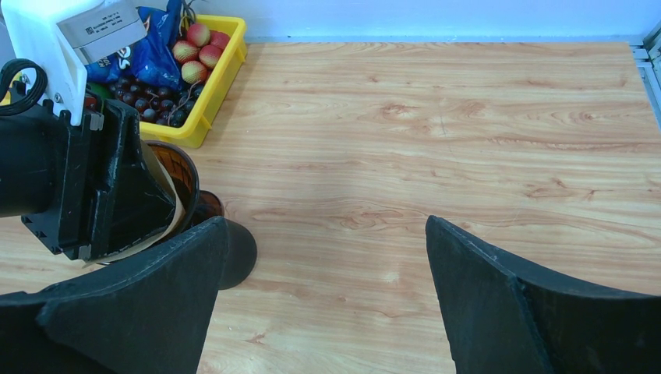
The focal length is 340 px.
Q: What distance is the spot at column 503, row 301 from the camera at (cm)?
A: 8.2 cm
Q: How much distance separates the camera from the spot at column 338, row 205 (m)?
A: 0.463 m
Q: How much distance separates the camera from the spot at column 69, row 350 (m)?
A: 0.061 m
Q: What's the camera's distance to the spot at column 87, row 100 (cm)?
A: 18.3 cm
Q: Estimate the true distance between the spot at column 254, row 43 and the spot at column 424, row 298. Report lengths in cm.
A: 53.3 cm
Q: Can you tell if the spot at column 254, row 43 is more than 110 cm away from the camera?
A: nope
